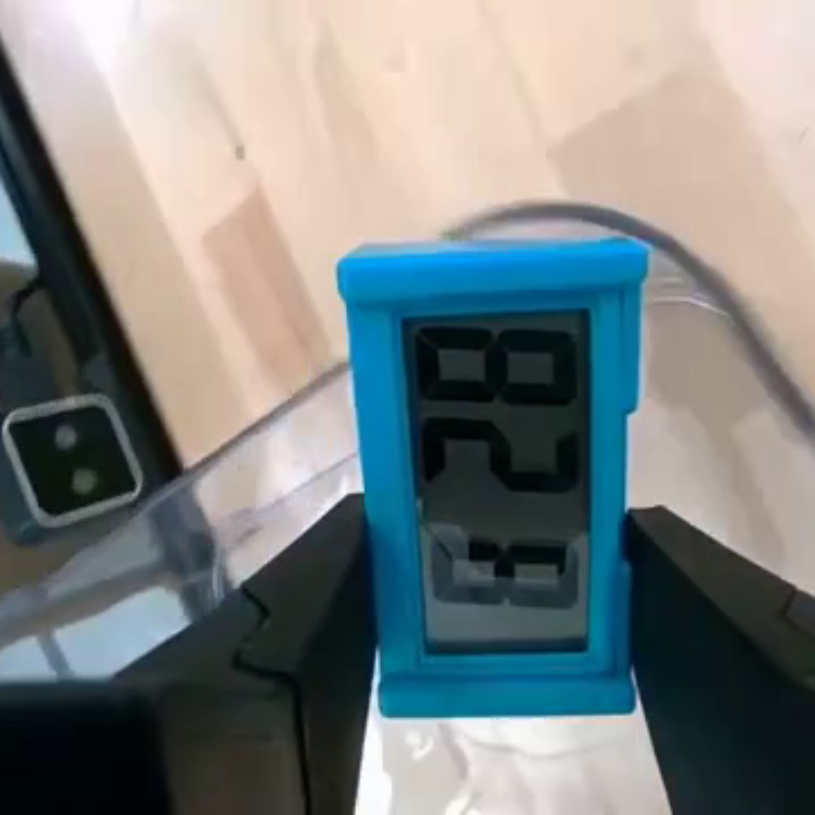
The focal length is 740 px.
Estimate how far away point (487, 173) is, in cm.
20.9
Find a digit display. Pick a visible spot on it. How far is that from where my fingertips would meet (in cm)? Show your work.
Where the fingertips would meet: pixel (505, 526), depth ≈ 10.9 cm
Digit display: pixel (499, 399), depth ≈ 9.1 cm
Ahead = object depth − fingertip depth = 9.1 − 10.9 = -1.8 cm
Right of the fingertips ≈ -0.2 cm
Down from the fingertips ≈ -1.9 cm
Distance = √(ahead² + right² + down²) = √((-1.8)² + (-0.2)² + (-1.9)²) = 2.6 cm
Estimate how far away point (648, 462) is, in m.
0.20
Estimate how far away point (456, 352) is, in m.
0.09
